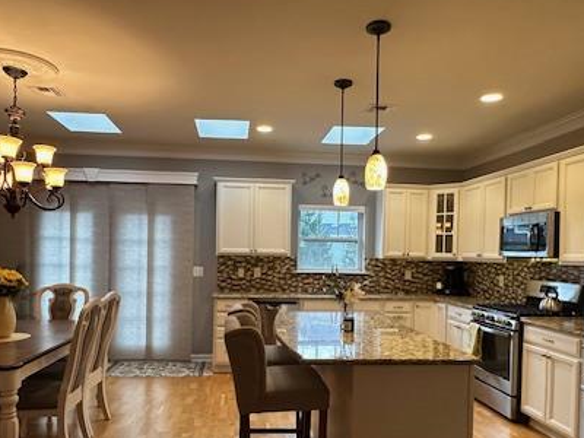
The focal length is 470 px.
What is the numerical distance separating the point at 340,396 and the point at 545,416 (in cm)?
192

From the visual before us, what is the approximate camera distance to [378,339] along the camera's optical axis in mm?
2640

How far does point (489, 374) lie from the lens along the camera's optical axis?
4034 mm

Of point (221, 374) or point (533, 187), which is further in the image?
point (221, 374)

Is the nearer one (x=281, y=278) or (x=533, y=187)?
(x=533, y=187)

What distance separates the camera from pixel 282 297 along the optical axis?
5198 millimetres

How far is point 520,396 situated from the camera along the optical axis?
365 cm

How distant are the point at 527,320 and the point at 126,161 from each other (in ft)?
14.9

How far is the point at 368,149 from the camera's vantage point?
553 centimetres

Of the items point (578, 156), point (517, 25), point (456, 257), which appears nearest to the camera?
point (517, 25)

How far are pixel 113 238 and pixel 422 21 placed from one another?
4.31 m

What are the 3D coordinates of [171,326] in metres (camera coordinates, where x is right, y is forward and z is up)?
(-1.45, 5.50, -1.30)

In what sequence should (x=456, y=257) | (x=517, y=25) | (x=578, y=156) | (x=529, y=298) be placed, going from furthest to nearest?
(x=456, y=257) > (x=529, y=298) > (x=578, y=156) > (x=517, y=25)

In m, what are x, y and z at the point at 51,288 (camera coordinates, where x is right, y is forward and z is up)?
(-2.13, 4.07, -0.62)

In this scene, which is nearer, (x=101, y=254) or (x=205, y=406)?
(x=205, y=406)

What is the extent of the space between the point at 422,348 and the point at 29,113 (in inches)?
157

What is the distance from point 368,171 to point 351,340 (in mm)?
944

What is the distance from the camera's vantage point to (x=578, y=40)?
269 cm

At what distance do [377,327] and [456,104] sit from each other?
197cm

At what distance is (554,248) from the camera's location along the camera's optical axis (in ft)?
12.6

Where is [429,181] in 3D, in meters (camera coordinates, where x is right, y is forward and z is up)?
(1.76, 6.02, 0.46)

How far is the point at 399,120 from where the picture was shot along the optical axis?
434 cm

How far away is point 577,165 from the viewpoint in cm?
368
